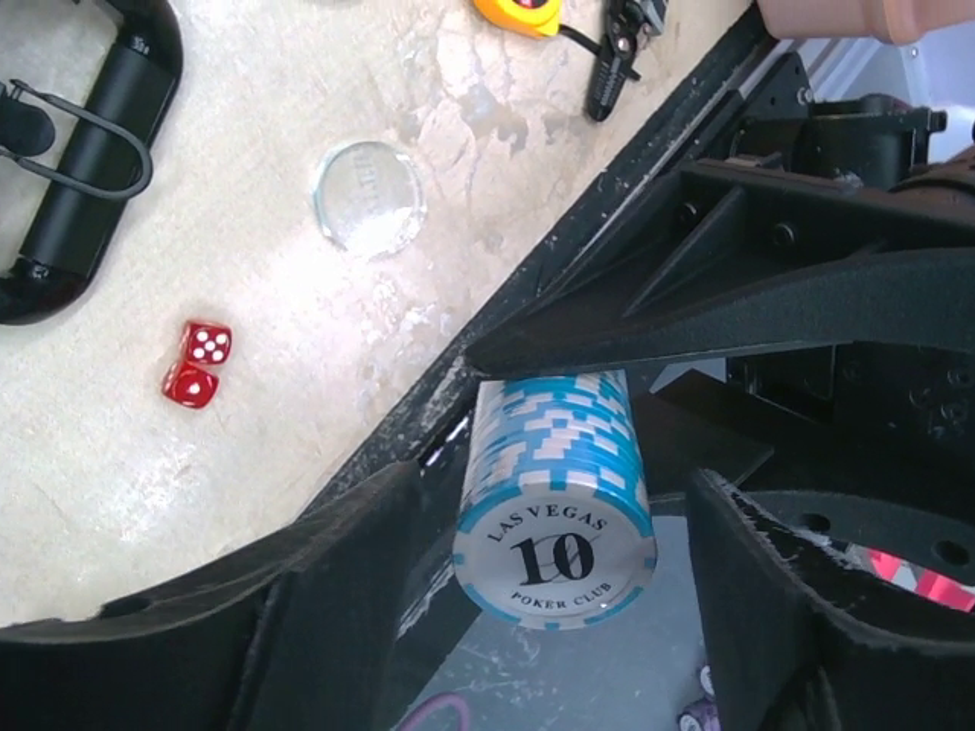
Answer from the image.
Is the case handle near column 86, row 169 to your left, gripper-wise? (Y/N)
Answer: Y
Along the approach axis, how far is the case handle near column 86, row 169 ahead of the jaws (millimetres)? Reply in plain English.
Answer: The approach depth from the fingertips to the case handle near column 86, row 169 is about 138 mm.
